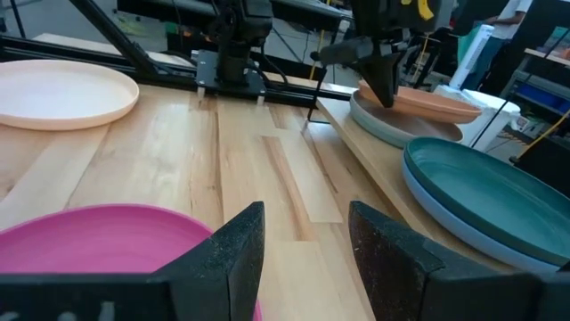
| the light grey plate seen at (378, 123) approach depth from the jaw tips (meters) | 0.299 |
| the light grey plate seen at (378, 123) lateral displacement from the fingertips (meters) | right 0.121 |
